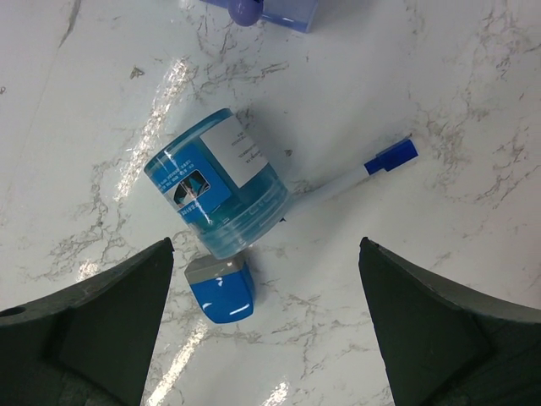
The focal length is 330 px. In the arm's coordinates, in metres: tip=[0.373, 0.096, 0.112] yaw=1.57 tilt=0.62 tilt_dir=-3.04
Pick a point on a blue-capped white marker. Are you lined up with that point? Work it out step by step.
Blue-capped white marker: at (402, 151)
Where the gripper would land if lowered vertically: (270, 223)
Gap right in the picture ≈ 0.084 m
Gap up in the picture ≈ 0.036 m
Picture right, in the arm's axes = (cos(yaw), sin(yaw)) = (cos(1.57), sin(1.57)) = (0.001, 1.000)
Picture up, in the arm's axes = (-sin(yaw), cos(yaw)) = (-1.000, 0.001)
Move = gap right × picture right + gap up × picture up = 0.084 × (0.001, 1.000) + 0.036 × (-1.000, 0.001) = (-0.036, 0.084) m
Target = tip + move = (0.373, 0.096) + (-0.036, 0.084) = (0.337, 0.180) m
Length of the move = √((-0.036)² + 0.084²) = 0.091 m
Lined up (within 0.02 m)? 0.091 ≥ 0.02, so no
